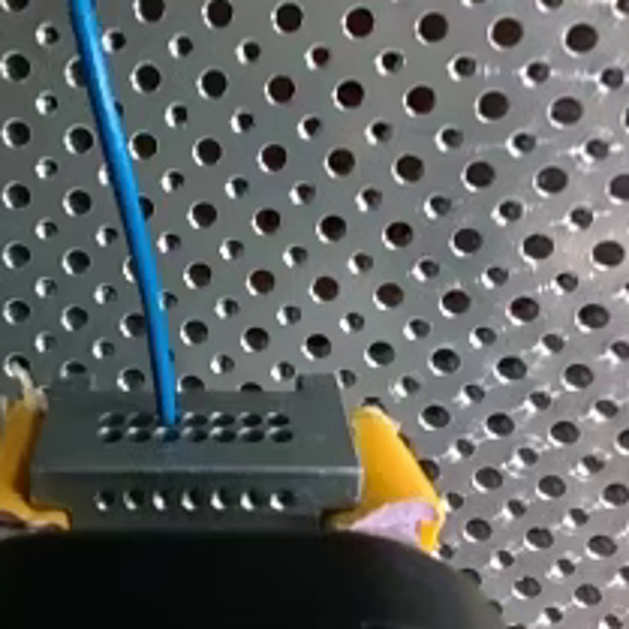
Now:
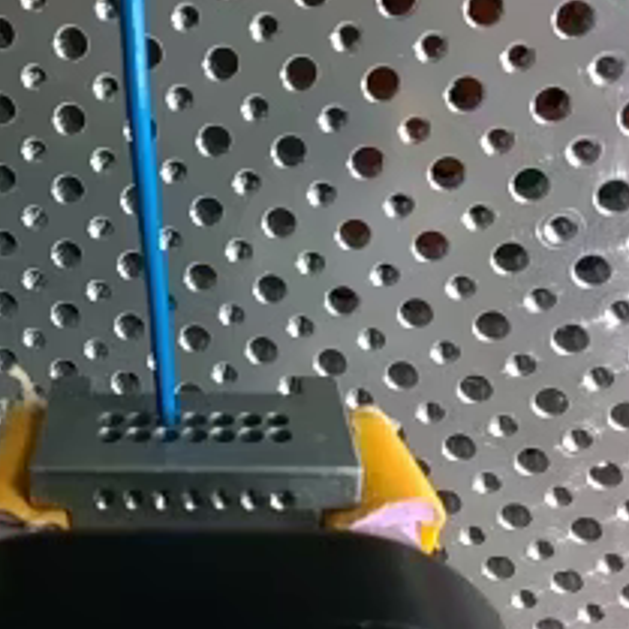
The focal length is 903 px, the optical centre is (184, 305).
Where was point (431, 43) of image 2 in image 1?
[297, 250]
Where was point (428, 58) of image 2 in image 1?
[295, 262]
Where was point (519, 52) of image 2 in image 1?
[363, 256]
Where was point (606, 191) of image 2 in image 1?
[440, 356]
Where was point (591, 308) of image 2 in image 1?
[439, 447]
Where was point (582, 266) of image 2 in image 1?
[430, 413]
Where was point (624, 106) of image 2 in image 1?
[444, 295]
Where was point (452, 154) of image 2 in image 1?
[320, 333]
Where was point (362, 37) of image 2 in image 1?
[243, 248]
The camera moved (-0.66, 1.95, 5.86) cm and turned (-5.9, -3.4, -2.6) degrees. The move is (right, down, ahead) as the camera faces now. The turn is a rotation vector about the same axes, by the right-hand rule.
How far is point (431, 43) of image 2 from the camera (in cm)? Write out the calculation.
In image 1: (297, 250)
Lens distortion: small
Corrected for the turn = (297, 250) rotated by (5.9, 3.4, 2.6) degrees = (358, 161)
Disparity in y = 161 − 43 = 118 px
Pixels from centre = 161 − 305 = -144 px
Depth = (focal length × move down − pixels from centre × move ahead) ÷ disparity = (903 × 1.95 − (-144) × 5.86) ÷ 118 = (1760.85 − (-843.84)) ÷ 118 = 2604.69 ÷ 118 = 22.1 cm
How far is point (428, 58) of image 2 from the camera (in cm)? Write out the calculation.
In image 1: (295, 262)
Lens distortion: small
Corrected for the turn = (295, 262) rotated by (5.9, 3.4, 2.6) degrees = (355, 174)
Disparity in y = 174 − 58 = 116 px
Pixels from centre = 174 − 305 = -131 px
Depth = (focal length × move down − pixels from centre × move ahead) ÷ disparity = (903 × 1.95 − (-131) × 5.86) ÷ 116 = (1760.85 − (-767.66)) ÷ 116 = 2528.51 ÷ 116 = 21.8 cm
